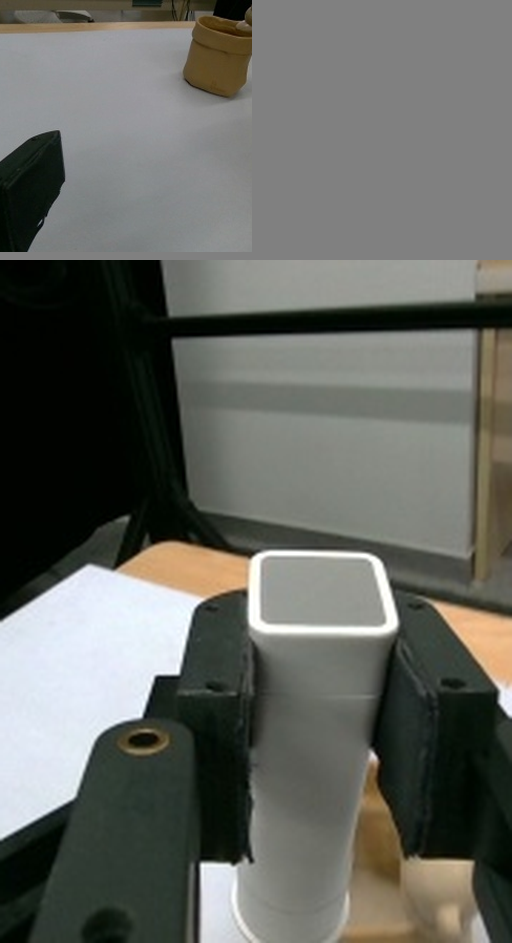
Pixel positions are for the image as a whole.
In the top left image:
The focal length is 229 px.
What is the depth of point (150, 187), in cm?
18.5
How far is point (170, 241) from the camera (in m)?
0.155
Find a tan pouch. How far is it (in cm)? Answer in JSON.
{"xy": [218, 55], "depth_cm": 26.4}
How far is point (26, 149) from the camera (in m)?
0.074
